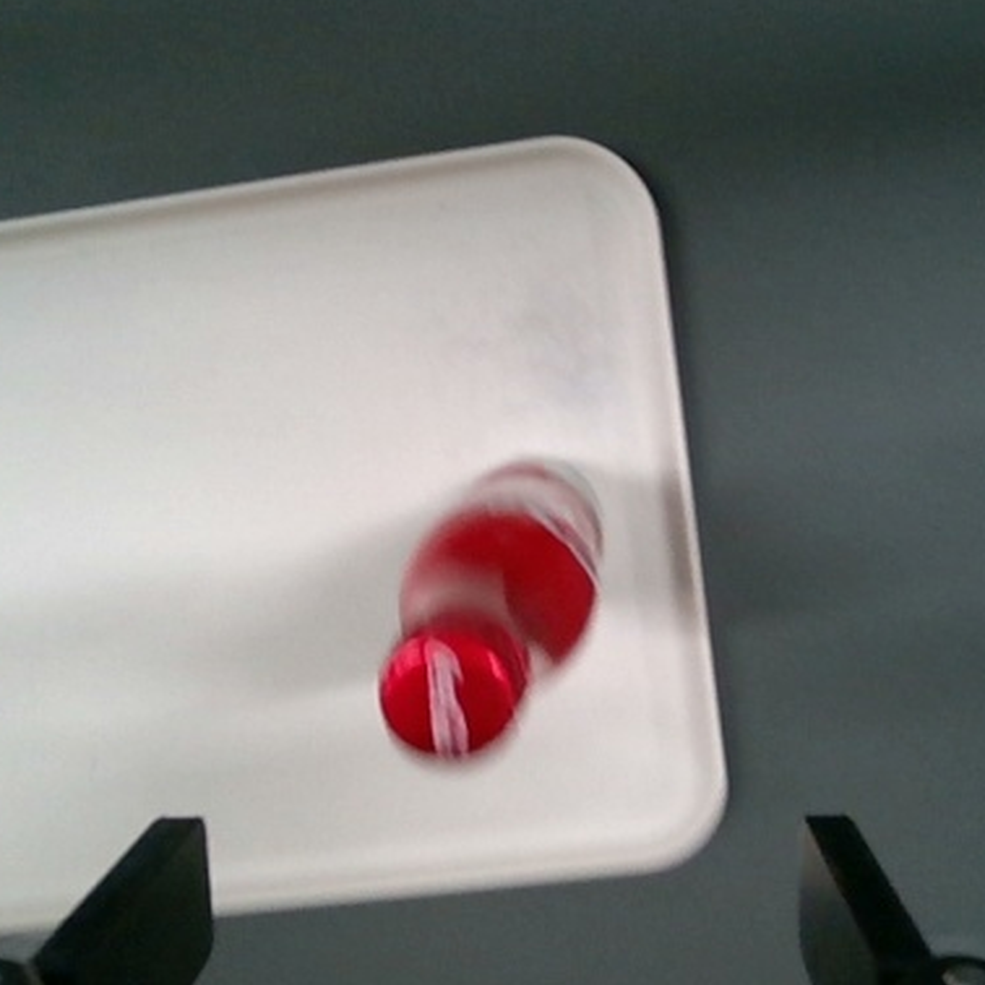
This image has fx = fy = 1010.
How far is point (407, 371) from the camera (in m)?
0.36
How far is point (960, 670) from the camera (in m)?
0.37
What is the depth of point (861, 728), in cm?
37.4
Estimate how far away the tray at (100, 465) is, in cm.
38.2
